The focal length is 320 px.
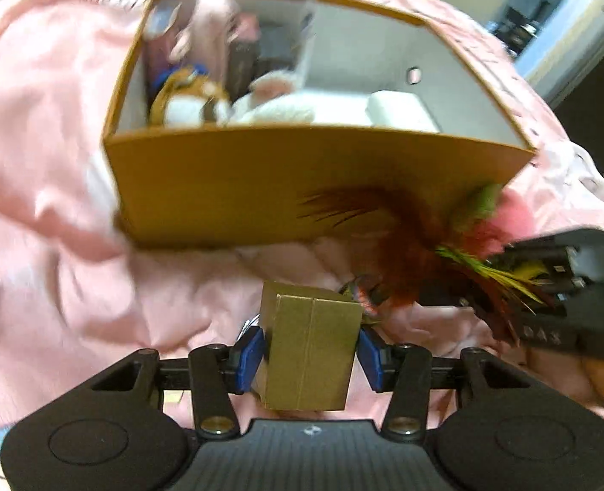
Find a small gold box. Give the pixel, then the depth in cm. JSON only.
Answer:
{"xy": [310, 351], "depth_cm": 13.0}

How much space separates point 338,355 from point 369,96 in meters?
0.327

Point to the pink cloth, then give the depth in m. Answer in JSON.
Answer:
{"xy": [54, 237], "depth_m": 0.152}

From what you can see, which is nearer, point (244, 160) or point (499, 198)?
point (244, 160)

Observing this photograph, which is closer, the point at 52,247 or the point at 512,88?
the point at 52,247

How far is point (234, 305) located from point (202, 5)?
0.744 feet

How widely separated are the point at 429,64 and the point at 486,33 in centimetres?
93.6

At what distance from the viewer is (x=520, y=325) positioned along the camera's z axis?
0.125m

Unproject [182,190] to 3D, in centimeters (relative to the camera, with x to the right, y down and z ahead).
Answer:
(-6.2, -2.9, 15.6)

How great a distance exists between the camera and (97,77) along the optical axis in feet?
0.731

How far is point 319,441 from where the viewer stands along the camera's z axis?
0.179ft

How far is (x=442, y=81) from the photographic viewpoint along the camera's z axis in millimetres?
288

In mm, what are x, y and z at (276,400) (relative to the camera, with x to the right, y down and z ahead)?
(-12, 69, 130)

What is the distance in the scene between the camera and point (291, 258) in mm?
242

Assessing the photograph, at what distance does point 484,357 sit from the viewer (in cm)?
8.1

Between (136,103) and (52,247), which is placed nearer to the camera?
(52,247)

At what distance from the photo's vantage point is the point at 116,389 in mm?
72

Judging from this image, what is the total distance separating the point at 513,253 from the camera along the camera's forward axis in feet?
0.561

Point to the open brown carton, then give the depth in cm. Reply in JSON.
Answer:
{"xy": [267, 186], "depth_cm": 17.2}

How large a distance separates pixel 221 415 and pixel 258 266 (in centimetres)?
17.2
